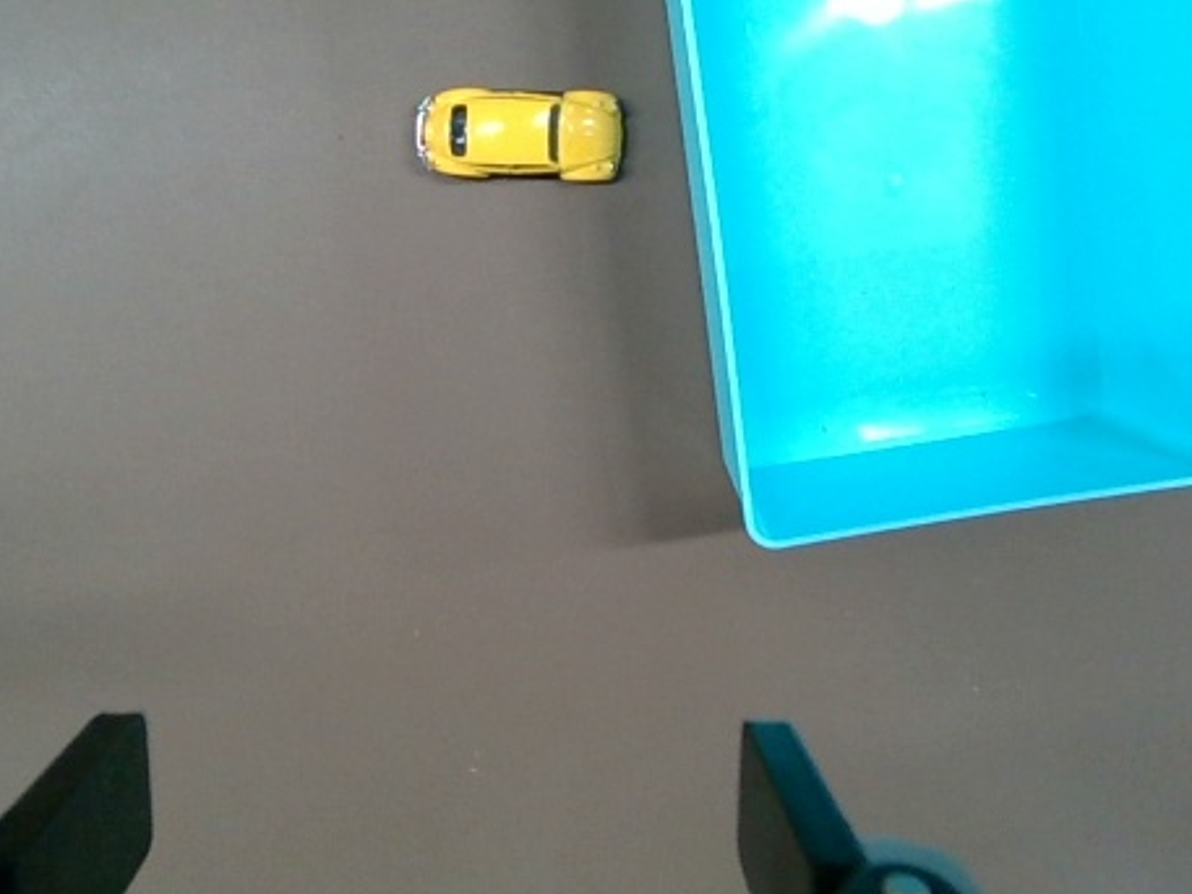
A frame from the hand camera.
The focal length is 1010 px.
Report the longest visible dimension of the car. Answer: 112 mm.
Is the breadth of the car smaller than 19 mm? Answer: No.
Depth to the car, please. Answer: 526 mm.
